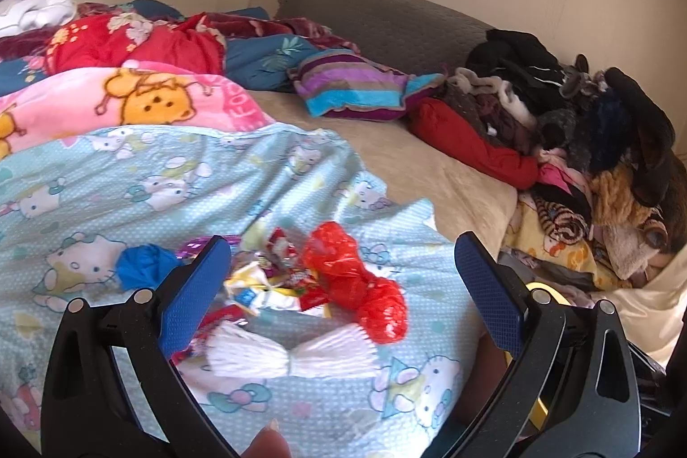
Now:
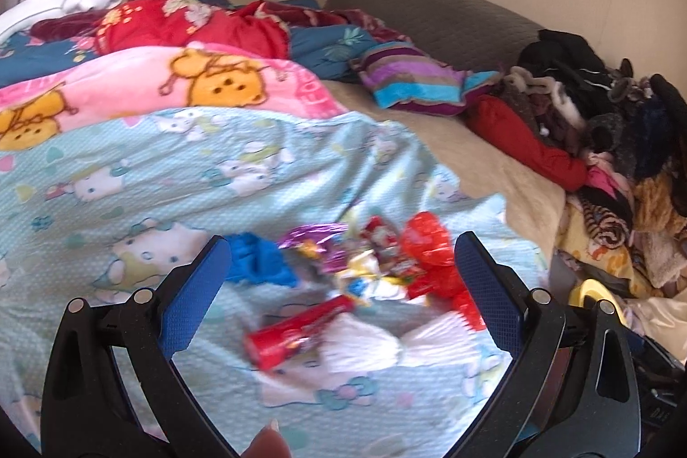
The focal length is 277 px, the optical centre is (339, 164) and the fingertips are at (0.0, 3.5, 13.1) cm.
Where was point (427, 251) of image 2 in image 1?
[330, 262]
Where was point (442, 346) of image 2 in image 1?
[337, 359]
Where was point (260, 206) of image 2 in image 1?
[172, 219]
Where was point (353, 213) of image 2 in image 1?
[260, 224]
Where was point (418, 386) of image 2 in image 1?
[316, 397]
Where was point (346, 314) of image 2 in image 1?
[230, 322]
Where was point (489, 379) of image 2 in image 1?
[402, 393]
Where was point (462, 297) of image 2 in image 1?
[364, 309]
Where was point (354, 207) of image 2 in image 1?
[262, 219]
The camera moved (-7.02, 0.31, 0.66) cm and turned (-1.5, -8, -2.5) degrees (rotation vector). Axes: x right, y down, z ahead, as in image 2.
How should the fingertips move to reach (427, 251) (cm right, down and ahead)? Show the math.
Match in image 1: (330, 262)
Lens distortion: too large to triangulate
Depth ~ 28.0 cm
Right of the camera ~ 9.6 cm
Down from the camera ~ 9.5 cm
Offset = (right, down, depth) - fingertips = (9.6, 9.5, 28.0) - (0.0, 3.5, 13.1) = (9.6, 6.0, 14.9) cm
Is that point where the fingertips would close? no
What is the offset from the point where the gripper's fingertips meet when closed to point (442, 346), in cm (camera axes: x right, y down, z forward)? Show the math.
Match in image 1: (337, 359)
Lens distortion: too large to triangulate
Depth ~ 18.6 cm
Right of the camera ~ 8.8 cm
Down from the camera ~ 15.6 cm
Offset = (right, down, depth) - fingertips = (8.8, 15.6, 18.6) - (0.0, 3.5, 13.1) = (8.8, 12.1, 5.5) cm
Is that point where the fingertips would close? no
